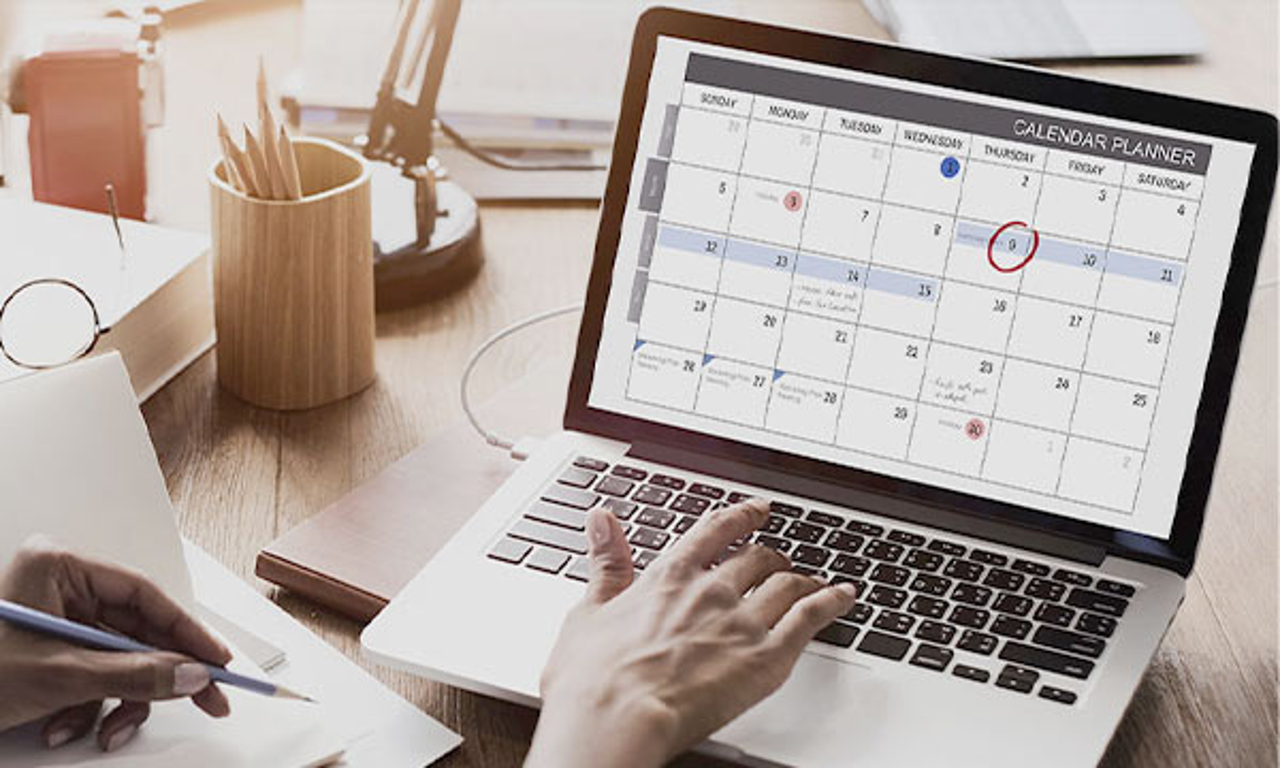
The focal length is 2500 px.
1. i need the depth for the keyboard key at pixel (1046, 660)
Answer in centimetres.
97.7
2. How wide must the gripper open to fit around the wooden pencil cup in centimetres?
7.4
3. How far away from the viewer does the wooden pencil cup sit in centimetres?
115.0
